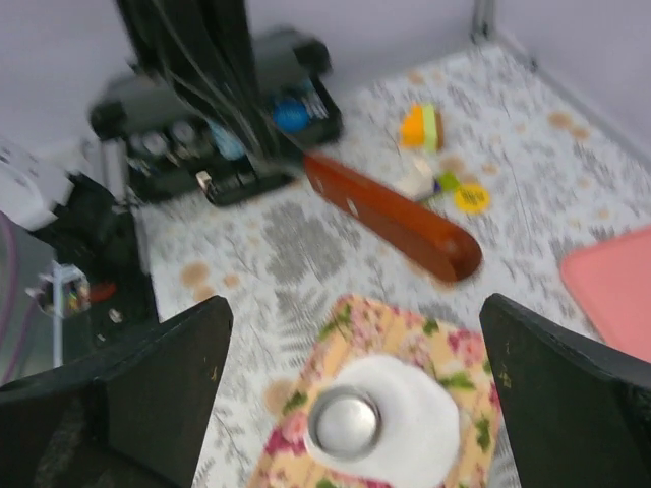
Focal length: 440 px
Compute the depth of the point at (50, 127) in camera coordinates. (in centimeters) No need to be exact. 78 cm.
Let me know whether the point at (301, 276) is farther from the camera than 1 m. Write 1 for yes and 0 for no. 0
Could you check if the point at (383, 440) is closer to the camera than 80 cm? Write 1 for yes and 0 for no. 1
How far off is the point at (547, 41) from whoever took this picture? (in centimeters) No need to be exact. 74 cm.
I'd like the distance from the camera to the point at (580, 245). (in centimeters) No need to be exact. 54 cm.
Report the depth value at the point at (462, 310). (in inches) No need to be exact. 20 in.
